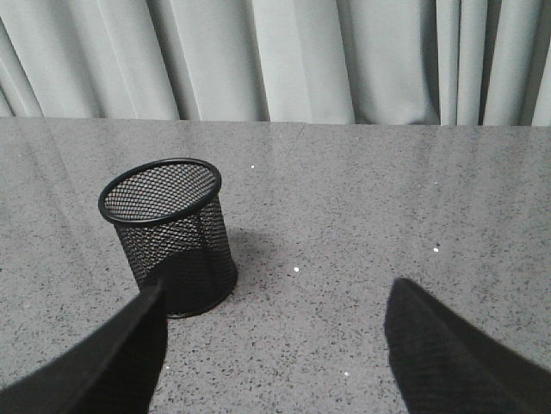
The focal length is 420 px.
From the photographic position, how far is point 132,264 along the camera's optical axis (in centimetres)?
31.8

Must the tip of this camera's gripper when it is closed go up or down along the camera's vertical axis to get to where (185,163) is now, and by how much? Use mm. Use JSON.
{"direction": "up", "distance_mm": 61}

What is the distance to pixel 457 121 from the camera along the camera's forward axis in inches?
22.78

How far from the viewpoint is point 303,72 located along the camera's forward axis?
590mm

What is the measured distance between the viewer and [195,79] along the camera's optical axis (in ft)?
2.12

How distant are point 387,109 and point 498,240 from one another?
0.31 m

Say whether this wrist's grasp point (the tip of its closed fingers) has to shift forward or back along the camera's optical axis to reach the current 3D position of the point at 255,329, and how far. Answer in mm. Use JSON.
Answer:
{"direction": "forward", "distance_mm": 198}

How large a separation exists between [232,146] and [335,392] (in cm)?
39.0

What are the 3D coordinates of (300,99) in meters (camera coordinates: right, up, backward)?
(0.031, 0.144, -0.616)

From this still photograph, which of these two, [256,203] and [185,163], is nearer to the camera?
[185,163]

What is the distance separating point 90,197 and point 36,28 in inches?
13.51

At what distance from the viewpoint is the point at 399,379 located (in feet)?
0.35

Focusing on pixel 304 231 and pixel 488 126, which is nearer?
pixel 304 231

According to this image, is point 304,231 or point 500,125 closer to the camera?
point 304,231

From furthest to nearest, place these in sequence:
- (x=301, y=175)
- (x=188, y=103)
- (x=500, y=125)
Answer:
(x=188, y=103) → (x=500, y=125) → (x=301, y=175)

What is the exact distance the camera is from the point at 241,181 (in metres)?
0.51

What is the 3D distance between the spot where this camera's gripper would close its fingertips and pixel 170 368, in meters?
0.21

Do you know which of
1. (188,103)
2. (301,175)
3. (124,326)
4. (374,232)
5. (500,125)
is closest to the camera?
(124,326)

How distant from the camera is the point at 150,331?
0.10 meters

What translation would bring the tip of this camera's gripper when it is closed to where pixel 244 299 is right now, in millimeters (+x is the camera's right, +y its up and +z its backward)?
(-28, -51, -226)

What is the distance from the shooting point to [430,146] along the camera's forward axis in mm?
530

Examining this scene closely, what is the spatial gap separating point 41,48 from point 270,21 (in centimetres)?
38.7

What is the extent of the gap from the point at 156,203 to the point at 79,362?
29.6cm

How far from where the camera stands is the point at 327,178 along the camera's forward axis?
49.2cm

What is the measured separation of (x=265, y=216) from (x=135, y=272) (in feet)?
0.51

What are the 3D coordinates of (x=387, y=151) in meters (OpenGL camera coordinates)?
(0.137, 0.059, -0.532)

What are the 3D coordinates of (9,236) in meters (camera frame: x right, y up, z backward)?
(-0.288, -0.041, -0.454)
